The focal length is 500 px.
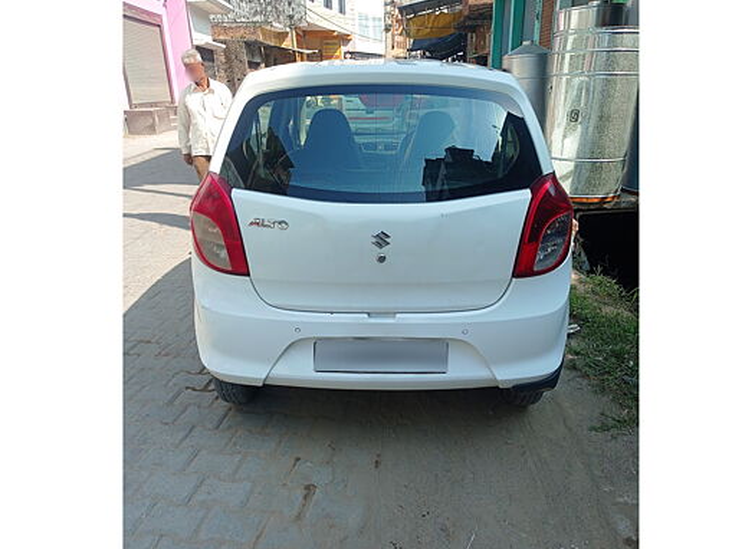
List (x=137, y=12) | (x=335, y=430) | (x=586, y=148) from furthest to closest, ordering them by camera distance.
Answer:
1. (x=137, y=12)
2. (x=586, y=148)
3. (x=335, y=430)

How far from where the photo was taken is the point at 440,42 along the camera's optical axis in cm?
2290

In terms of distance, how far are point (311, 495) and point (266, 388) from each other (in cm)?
84

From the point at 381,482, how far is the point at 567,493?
2.63 feet

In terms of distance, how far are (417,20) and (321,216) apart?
75.0 ft

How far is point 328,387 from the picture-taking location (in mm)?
2117

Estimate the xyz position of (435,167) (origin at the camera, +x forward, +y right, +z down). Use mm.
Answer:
(2063, 287, -444)

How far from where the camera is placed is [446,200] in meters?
1.97

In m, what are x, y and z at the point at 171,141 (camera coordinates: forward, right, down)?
(14.04, -5.38, -3.68)

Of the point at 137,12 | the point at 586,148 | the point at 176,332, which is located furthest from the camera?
the point at 137,12

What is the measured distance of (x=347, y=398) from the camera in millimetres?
2679

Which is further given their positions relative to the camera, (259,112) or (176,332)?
(176,332)

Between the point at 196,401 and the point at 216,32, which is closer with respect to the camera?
the point at 196,401

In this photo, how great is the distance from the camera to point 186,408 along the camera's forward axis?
269 cm

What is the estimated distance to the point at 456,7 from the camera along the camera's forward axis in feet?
66.9

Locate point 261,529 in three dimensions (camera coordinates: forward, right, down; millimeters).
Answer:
(1947, -414, 1009)

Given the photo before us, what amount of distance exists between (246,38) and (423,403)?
25.7m

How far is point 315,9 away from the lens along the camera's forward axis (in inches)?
1261

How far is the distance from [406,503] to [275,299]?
3.32ft

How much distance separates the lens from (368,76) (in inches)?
82.3

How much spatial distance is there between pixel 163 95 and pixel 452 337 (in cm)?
1760

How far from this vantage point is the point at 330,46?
33311 millimetres

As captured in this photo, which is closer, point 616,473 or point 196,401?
point 616,473
